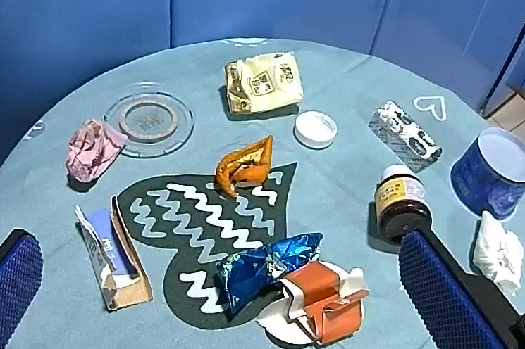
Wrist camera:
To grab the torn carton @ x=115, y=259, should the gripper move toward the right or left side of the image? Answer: left
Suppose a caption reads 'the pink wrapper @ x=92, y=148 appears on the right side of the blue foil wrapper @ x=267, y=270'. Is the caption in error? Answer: yes
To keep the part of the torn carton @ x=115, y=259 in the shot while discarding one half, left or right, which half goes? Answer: right
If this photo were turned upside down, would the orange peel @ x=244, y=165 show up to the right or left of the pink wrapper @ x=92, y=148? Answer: left
